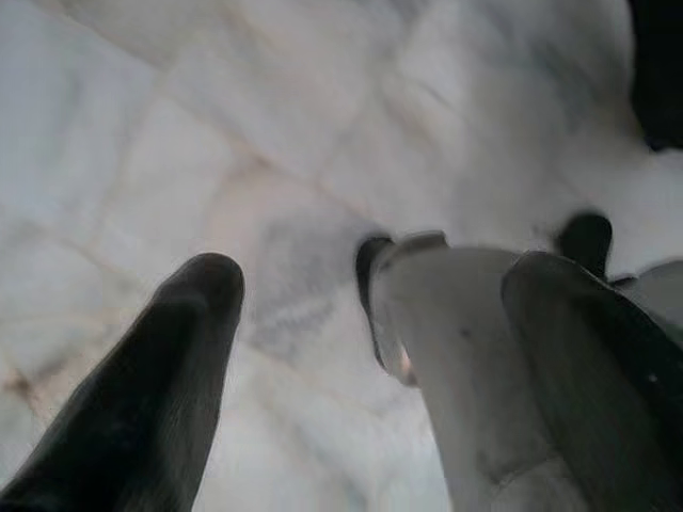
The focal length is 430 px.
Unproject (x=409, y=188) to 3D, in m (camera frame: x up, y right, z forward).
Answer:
(0.100, 0.100, 0.628)

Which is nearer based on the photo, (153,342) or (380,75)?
(153,342)

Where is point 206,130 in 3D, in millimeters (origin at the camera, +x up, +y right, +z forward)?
(183, -194, 624)

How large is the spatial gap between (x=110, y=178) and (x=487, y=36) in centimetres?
57.3

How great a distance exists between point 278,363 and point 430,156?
372 mm

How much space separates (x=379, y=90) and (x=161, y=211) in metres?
0.35

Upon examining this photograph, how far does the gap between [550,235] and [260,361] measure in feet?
1.50

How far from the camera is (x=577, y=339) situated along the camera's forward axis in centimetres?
7.4

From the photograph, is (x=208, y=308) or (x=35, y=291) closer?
(x=208, y=308)

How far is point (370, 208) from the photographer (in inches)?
24.72

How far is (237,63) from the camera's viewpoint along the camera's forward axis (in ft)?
2.02

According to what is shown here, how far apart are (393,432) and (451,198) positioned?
34.9 cm

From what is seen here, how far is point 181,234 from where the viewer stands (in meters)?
0.61

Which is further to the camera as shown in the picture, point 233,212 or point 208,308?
point 233,212

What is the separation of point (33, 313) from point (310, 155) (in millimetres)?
461

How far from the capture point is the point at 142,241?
0.61 metres

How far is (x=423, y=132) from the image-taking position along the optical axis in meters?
0.61

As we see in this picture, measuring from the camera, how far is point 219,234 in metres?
0.63

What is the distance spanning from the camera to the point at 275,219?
62.7 centimetres

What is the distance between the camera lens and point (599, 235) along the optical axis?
61.1 centimetres

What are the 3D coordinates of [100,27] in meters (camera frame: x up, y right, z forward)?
(0.327, -0.341, 0.611)
